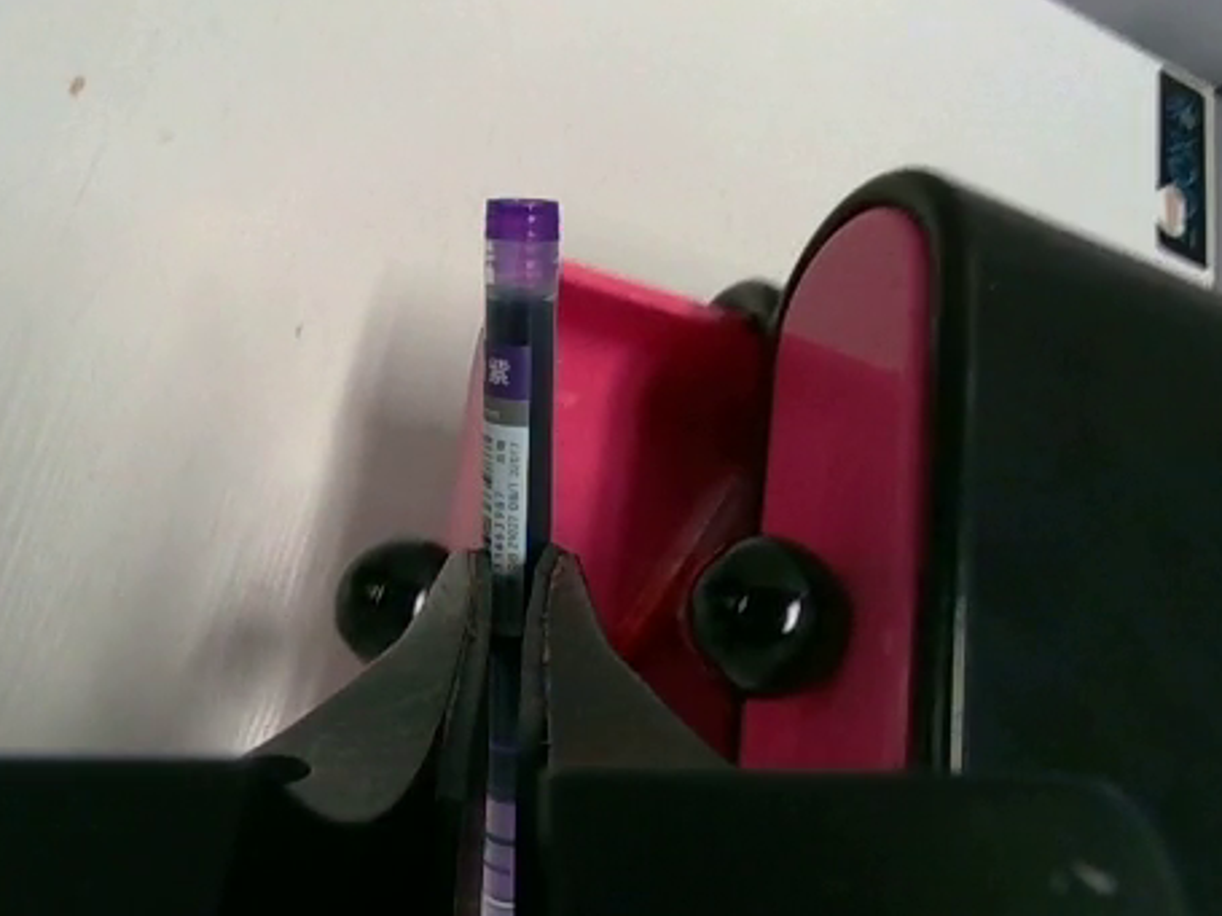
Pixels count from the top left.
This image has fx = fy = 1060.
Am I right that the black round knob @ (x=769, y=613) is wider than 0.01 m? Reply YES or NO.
YES.
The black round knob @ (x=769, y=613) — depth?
0.188 m.
